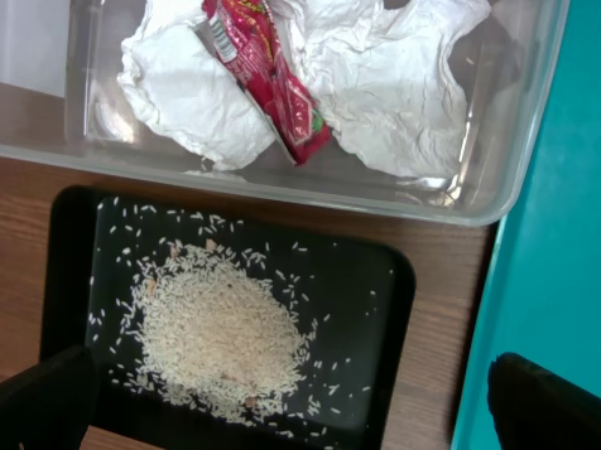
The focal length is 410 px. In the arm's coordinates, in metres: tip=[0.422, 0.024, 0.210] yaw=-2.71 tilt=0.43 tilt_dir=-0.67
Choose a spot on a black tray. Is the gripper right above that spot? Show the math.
Black tray: pixel (354, 267)
Going straight down, the gripper lands at: (351, 248)
Error right in the image ≈ 0.004 m
Error up in the image ≈ -0.014 m
Image right, in the arm's axes = (cos(yaw), sin(yaw)) = (cos(-2.71), sin(-2.71)) = (-0.908, -0.418)
Image up, in the arm's axes = (-sin(yaw), cos(yaw)) = (0.418, -0.908)
Move = error right * image right + error up * image up = 0.004 * (-0.908, -0.418) + (-0.014) * (0.418, -0.908) = (-0.009, 0.011) m
New position = tip + move = (0.422, 0.024) + (-0.009, 0.011) = (0.413, 0.035) m
Distance to move = sqrt((-0.009)^2 + 0.011^2) = 0.014 m
Lined up (within 0.02 m)? 0.014 < 0.02, so yes
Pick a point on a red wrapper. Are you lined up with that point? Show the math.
Red wrapper: pixel (241, 23)
Going straight down, the gripper lands at: (351, 248)
Error right in the image ≈ -0.072 m
Error up in the image ≈ 0.151 m
Image right, in the arm's axes = (cos(yaw), sin(yaw)) = (cos(-2.71), sin(-2.71)) = (-0.908, -0.418)
Image up, in the arm's axes = (-sin(yaw), cos(yaw)) = (0.418, -0.908)
Move = error right * image right + error up * image up = -0.072 * (-0.908, -0.418) + 0.151 * (0.418, -0.908) = (0.128, -0.107) m
New position = tip + move = (0.422, 0.024) + (0.128, -0.107) = (0.550, -0.083) m
Distance to move = sqrt(0.128^2 + (-0.107)^2) = 0.167 m
Lined up (within 0.02 m)? 0.167 >= 0.02, so no
